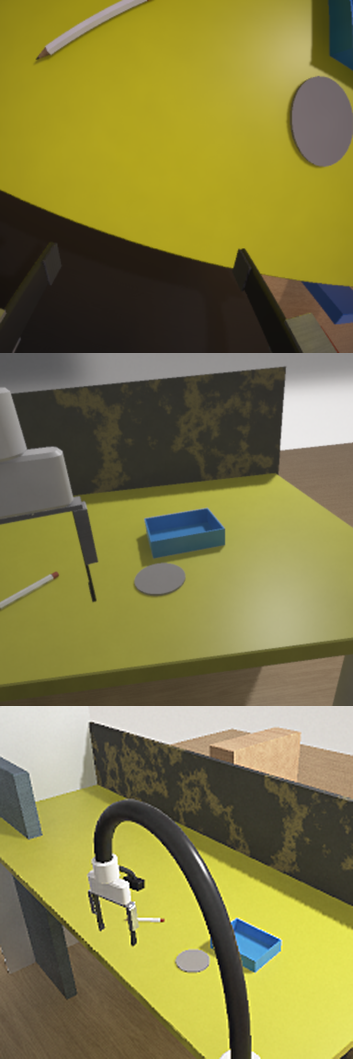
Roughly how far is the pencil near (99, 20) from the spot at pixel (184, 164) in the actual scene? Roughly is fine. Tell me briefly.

The distance is about 140 millimeters.

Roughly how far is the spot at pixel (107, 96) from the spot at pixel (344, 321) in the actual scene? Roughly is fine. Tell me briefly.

The distance is about 1430 millimeters.

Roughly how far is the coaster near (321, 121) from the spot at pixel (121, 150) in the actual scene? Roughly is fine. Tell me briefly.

The distance is about 187 millimeters.

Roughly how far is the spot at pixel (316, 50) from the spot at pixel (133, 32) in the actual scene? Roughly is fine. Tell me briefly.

The distance is about 176 millimeters.

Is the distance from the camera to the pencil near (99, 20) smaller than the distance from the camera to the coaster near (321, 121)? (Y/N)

Y

